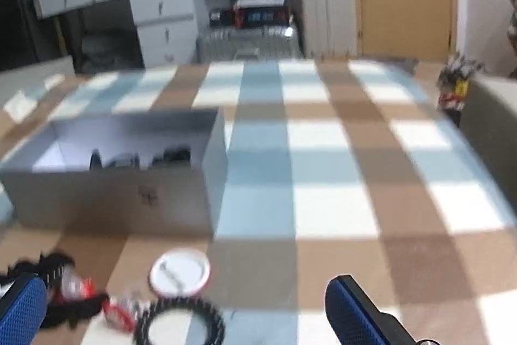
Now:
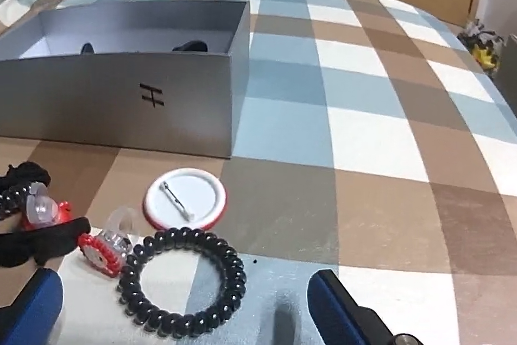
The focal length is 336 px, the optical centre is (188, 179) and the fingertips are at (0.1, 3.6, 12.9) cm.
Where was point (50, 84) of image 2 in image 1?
[69, 190]
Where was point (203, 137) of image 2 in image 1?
[190, 223]
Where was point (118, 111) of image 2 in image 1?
[123, 207]
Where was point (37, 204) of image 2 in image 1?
[68, 285]
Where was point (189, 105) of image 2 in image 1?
[177, 201]
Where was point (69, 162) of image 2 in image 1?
[88, 249]
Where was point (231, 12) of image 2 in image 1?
[206, 118]
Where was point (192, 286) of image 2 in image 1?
[187, 335]
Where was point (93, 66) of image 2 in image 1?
[102, 177]
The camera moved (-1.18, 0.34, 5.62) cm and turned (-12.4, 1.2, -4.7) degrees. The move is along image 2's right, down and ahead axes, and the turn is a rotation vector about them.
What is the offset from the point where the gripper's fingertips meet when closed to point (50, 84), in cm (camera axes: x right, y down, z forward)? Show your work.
Same point in image 1: (69, 190)
Lens distortion: too large to triangulate
Depth by eye ≈ 17.9 cm
Right of the camera ≈ -8.0 cm
Down from the camera ≈ -5.6 cm
From the fingertips = (right, down, depth) - fingertips = (-8.0, -5.6, 17.9) - (0.1, 3.6, 12.9) = (-8.1, -9.2, 5.0) cm
Between the fingers? no
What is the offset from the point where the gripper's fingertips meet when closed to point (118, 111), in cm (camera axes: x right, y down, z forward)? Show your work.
Same point in image 1: (123, 207)
Lens distortion: too large to triangulate
Depth by eye ≈ 18.3 cm
Right of the camera ≈ -3.9 cm
Down from the camera ≈ -3.9 cm
From the fingertips = (right, down, depth) - fingertips = (-3.9, -3.9, 18.3) - (0.1, 3.6, 12.9) = (-4.0, -7.5, 5.4) cm
Between the fingers? no
